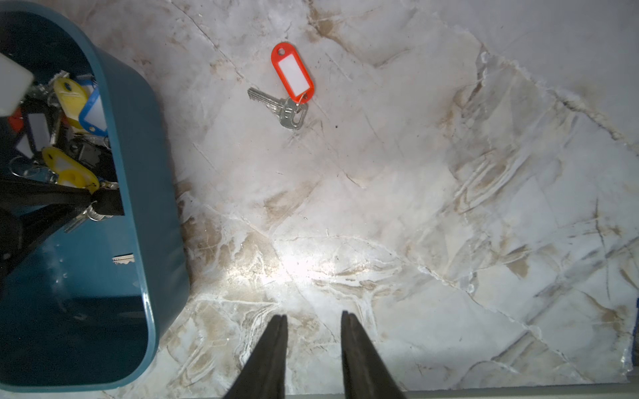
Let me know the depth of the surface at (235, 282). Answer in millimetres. Maybe 222mm.
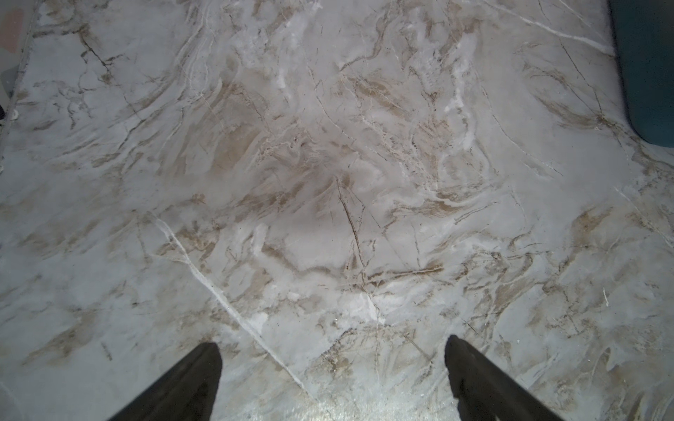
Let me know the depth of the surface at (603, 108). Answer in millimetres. Maybe 286mm.
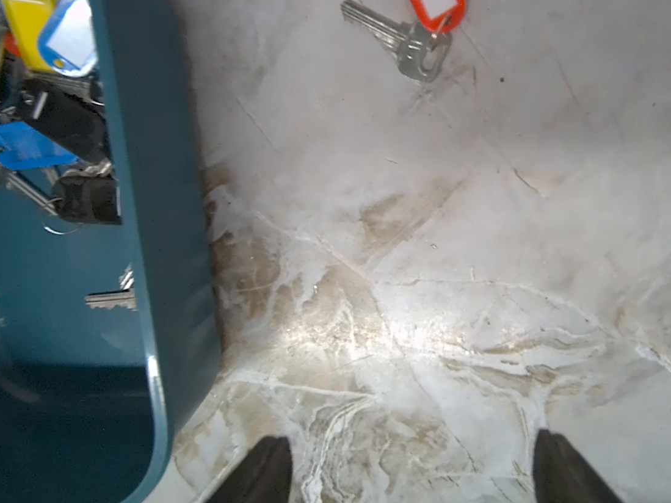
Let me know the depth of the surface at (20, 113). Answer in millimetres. Maybe 231mm.
